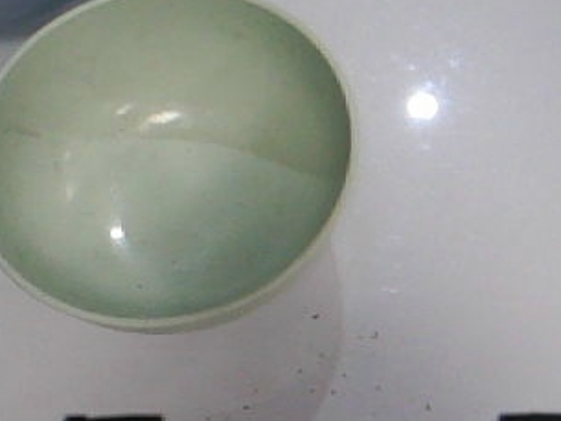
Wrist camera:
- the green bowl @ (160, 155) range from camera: 0.360 metres
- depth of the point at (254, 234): 0.345 metres
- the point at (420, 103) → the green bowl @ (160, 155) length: 0.110 metres
